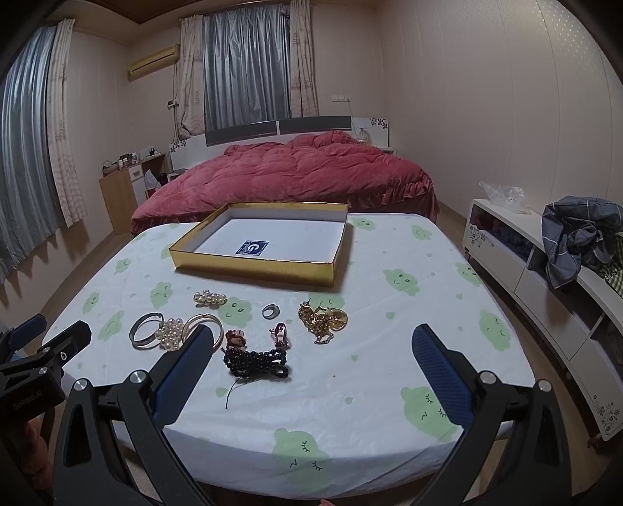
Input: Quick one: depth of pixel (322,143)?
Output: 2.35 m.
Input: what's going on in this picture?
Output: a gripper is reaching over a table with assorted jewelry and a shallow gold-edged box on it, in a bedroom with a red-covered bed behind.
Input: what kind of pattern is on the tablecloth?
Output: it's white with green cartoon shapes that have little sleepy faces.
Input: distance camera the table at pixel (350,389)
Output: 0.21 m.
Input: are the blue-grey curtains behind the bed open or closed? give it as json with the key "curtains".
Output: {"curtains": "closed"}
